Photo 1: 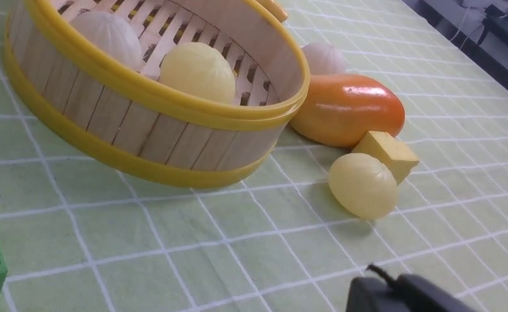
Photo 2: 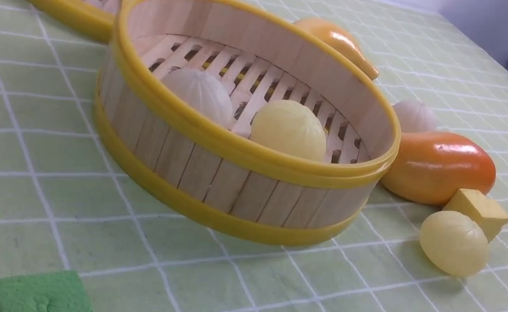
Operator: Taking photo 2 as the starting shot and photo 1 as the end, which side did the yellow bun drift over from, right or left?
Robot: Right.
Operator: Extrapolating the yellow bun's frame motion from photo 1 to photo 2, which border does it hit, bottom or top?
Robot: Bottom.
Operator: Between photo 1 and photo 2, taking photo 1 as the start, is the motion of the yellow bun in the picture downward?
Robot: Yes.
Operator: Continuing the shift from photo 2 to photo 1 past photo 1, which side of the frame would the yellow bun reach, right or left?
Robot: Left.
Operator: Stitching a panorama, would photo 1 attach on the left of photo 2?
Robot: No.
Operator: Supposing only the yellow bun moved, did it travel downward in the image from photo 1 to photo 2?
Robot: Yes.
